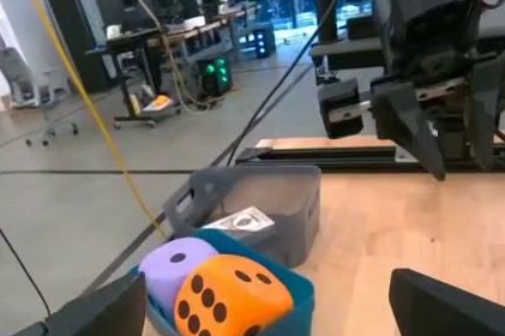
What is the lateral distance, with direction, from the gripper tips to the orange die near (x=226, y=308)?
That's 0.5 inches to the left.
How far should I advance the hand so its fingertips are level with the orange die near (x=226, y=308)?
About 6.9 inches, forward only.
